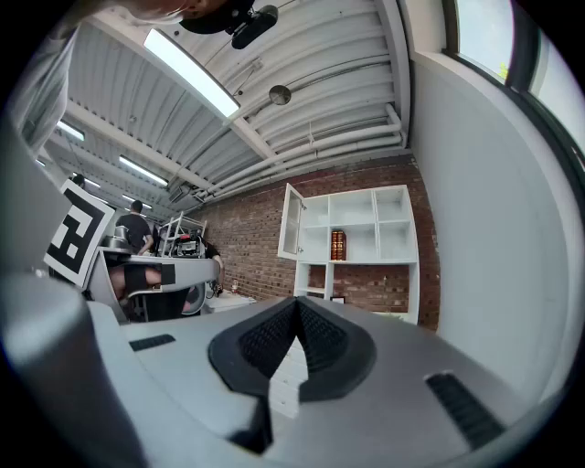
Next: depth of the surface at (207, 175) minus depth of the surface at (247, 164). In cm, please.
41 cm
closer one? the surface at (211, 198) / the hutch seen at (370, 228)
the hutch seen at (370, 228)
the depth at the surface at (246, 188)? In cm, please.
263 cm
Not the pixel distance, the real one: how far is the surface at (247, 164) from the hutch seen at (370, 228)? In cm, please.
238 cm
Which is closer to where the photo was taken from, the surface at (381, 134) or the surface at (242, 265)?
the surface at (381, 134)
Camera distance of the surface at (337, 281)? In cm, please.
132 cm
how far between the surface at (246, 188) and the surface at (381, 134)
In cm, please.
242 cm
